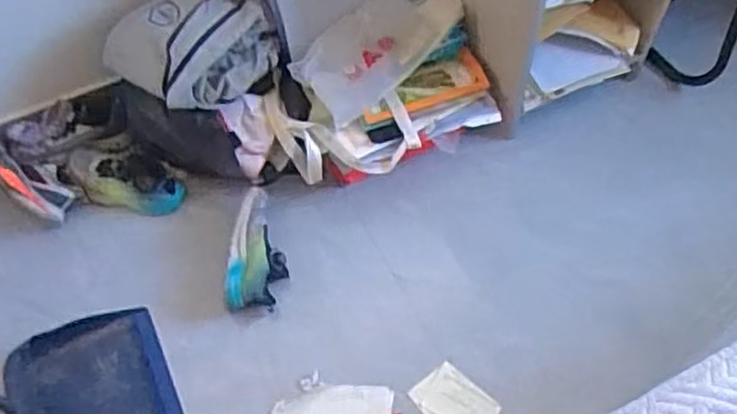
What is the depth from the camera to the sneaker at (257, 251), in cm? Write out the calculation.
Edge pixels: (257, 187), (257, 307)
Physical size parallel to the image plane ~ 22.3 cm
Size in the image = 307 - 187 = 120 px
Focal length ~ 730 px
Depth = focal length * physical size / size in the image = 730 * 22.3 / 120 = 135.7 cm
